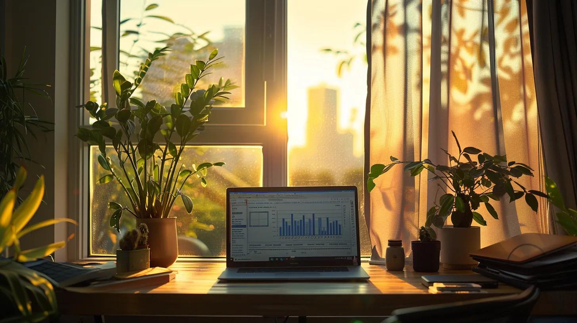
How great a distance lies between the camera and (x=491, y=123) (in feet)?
6.02

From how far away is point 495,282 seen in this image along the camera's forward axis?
4.52 ft

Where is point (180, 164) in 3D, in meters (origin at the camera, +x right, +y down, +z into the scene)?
(-0.48, 0.01, 2.09)

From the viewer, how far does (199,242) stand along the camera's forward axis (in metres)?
2.09

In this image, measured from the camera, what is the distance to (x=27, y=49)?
203cm

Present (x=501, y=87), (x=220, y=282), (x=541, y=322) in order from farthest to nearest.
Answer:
(x=501, y=87) > (x=220, y=282) > (x=541, y=322)

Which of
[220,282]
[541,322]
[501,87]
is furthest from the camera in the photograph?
[501,87]

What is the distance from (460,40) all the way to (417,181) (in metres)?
0.60

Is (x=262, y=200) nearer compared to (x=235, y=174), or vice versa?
(x=262, y=200)

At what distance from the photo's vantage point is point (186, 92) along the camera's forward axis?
1764 millimetres

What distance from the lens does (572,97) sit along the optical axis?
1.80 meters

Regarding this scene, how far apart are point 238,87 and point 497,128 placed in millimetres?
1099

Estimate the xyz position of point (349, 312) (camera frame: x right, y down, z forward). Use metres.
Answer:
(0.17, 0.41, 1.27)

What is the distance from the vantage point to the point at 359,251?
1.68m

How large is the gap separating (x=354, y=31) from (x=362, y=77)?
0.71 feet

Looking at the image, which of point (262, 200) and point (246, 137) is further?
point (246, 137)

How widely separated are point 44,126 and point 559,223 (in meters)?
2.05

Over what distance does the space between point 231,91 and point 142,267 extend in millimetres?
911

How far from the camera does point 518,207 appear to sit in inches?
72.4

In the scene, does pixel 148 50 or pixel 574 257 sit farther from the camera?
pixel 148 50

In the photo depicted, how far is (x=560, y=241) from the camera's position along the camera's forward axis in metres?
1.41

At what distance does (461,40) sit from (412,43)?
7.7 inches

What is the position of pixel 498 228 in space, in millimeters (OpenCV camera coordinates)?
(814, 261, 1809)
